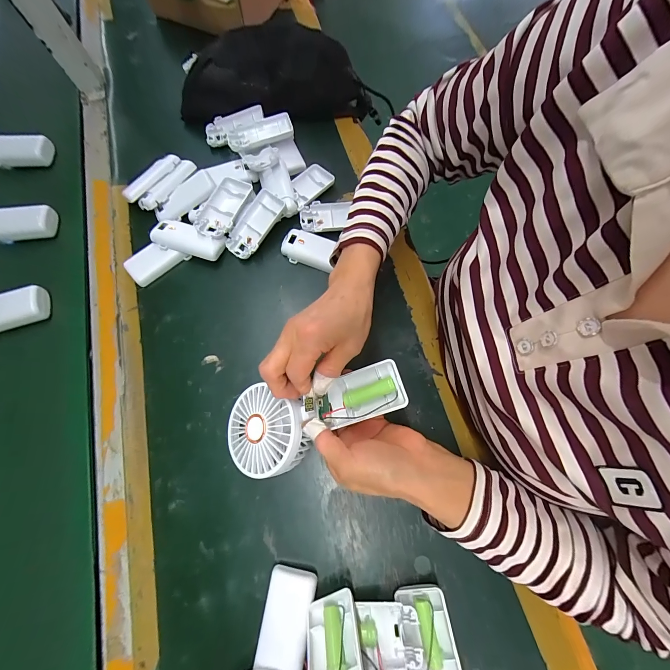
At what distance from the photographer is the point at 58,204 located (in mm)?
552

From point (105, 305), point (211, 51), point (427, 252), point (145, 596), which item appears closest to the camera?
point (145, 596)

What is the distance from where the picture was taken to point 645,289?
169mm

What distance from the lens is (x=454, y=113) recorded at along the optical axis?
275 mm

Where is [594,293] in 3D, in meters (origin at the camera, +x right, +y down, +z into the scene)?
(0.167, -0.027, 0.195)

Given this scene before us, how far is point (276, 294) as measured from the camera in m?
0.403

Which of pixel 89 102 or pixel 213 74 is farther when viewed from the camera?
pixel 89 102

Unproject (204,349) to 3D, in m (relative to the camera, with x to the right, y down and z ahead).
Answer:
(-0.161, 0.018, 0.373)

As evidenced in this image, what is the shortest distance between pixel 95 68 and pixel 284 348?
2.178 ft

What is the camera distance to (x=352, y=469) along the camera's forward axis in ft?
0.768

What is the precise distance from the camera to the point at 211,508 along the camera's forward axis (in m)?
0.320

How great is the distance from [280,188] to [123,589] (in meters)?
0.505

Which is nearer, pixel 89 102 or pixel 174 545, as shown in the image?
pixel 174 545

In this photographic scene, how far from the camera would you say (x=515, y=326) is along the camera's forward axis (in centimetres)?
23.9

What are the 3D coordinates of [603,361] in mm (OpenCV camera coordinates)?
(166, 16, 187)

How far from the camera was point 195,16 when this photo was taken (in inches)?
23.04

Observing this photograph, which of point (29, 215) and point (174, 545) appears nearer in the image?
point (174, 545)

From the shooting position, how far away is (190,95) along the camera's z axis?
1.549 feet

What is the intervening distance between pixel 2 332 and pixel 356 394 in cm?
46.5

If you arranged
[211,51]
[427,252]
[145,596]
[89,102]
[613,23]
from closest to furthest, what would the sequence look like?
[613,23] < [145,596] < [211,51] < [89,102] < [427,252]

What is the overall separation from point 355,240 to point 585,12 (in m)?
0.199

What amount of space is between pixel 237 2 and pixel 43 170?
439 millimetres

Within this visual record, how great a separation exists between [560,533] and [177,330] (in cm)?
43.5
